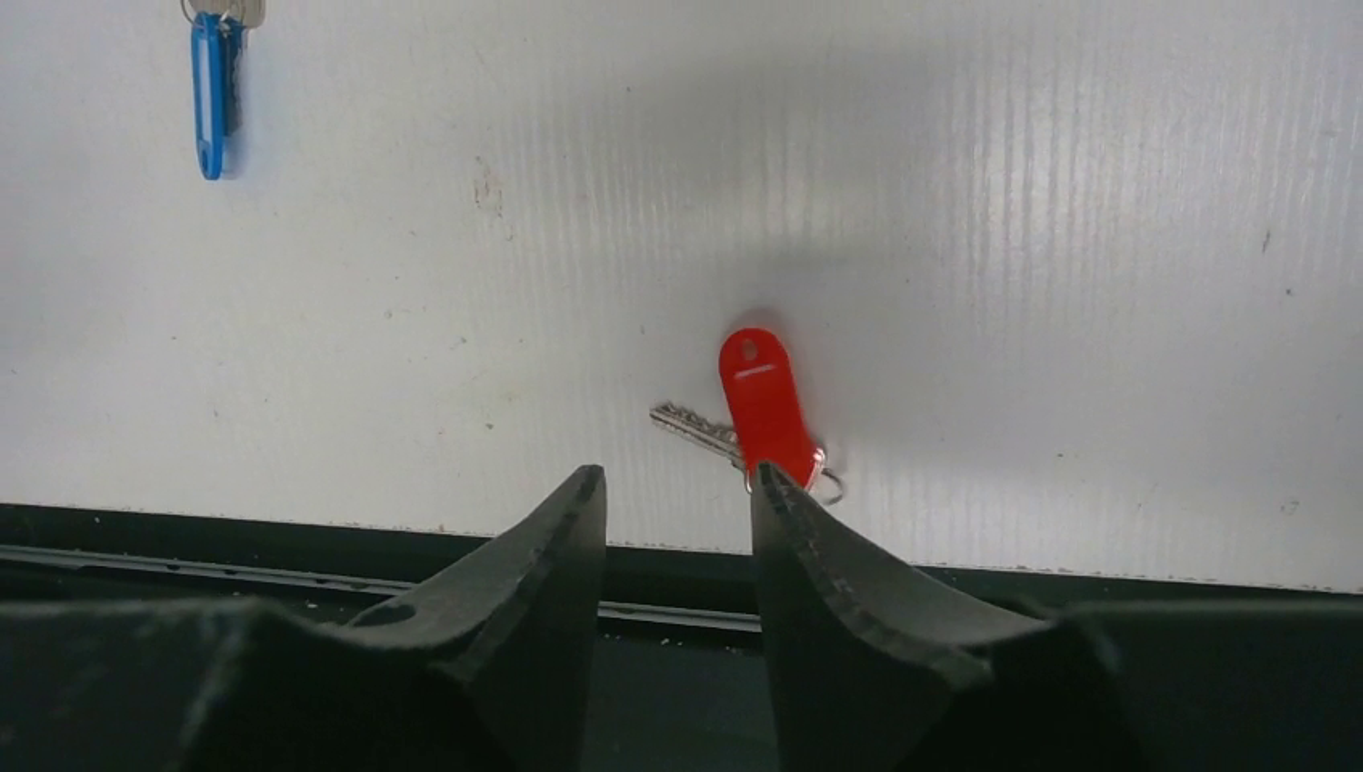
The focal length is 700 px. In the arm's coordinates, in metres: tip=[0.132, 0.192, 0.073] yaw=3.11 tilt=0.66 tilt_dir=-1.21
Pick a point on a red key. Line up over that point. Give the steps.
Red key: at (754, 361)
Where the gripper would land: (731, 404)
Gap right in the image ~ 0.006 m
Gap up in the image ~ 0.013 m
Image right, in the arm's axes = (cos(yaw), sin(yaw)) = (cos(3.11), sin(3.11)) = (-1.000, 0.032)
Image up, in the arm's axes = (-sin(yaw), cos(yaw)) = (-0.032, -1.000)
Move = gap right * image right + gap up * image up = 0.006 * (-1.000, 0.032) + 0.013 * (-0.032, -1.000) = (-0.006, -0.013) m
New position = tip + move = (0.132, 0.192) + (-0.006, -0.013) = (0.126, 0.179) m
Length of the move = sqrt((-0.006)**2 + (-0.013)**2) = 0.014 m
Lined up before moving (within 0.02 m)? 0.014 < 0.02, so yes
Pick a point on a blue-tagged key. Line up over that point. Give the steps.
Blue-tagged key: at (219, 32)
Where the gripper would land: (731, 404)
Gap right in the image ~ -0.158 m
Gap up in the image ~ 0.106 m
Image right, in the arm's axes = (cos(yaw), sin(yaw)) = (cos(3.11), sin(3.11)) = (-1.000, 0.032)
Image up, in the arm's axes = (-sin(yaw), cos(yaw)) = (-0.032, -1.000)
Move = gap right * image right + gap up * image up = -0.158 * (-1.000, 0.032) + 0.106 * (-0.032, -1.000) = (0.155, -0.111) m
New position = tip + move = (0.132, 0.192) + (0.155, -0.111) = (0.287, 0.081) m
Length of the move = sqrt(0.155**2 + (-0.111)**2) = 0.191 m
Lined up before moving (within 0.02 m)? 0.191 >= 0.02, so no
